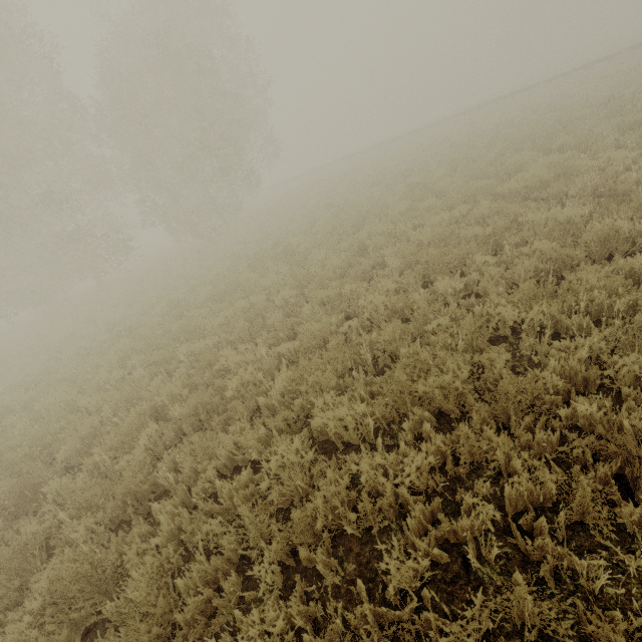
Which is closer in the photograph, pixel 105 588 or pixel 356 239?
pixel 105 588

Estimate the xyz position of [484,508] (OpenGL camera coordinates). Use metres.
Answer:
(1.53, -1.75, -3.01)

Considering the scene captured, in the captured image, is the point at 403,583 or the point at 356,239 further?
the point at 356,239

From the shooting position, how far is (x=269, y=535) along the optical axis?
3.57 metres

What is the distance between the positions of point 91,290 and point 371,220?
2262 centimetres

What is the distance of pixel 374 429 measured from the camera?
4242 millimetres

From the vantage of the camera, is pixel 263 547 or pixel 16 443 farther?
pixel 16 443

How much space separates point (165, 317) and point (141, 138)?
488 inches

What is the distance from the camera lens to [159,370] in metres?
7.77

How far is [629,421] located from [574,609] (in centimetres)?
172

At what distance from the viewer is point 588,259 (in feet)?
16.9

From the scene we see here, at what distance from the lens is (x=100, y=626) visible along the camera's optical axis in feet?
11.2

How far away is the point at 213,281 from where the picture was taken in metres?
12.6

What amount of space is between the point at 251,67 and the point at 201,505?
3296 cm

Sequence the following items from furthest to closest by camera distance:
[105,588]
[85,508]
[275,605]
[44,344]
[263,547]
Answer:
[44,344] > [85,508] > [105,588] > [263,547] > [275,605]

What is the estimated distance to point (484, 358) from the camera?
4125 mm

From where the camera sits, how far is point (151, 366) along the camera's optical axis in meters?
8.30

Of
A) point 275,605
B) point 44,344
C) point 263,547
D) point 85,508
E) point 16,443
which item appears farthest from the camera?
point 44,344

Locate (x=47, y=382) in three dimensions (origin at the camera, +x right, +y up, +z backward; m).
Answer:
(-8.54, -1.93, -10.02)

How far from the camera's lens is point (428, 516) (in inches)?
119

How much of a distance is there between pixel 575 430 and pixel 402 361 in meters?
2.03

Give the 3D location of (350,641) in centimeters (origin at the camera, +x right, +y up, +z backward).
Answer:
(24, -257, -257)

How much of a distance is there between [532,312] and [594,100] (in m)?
16.2
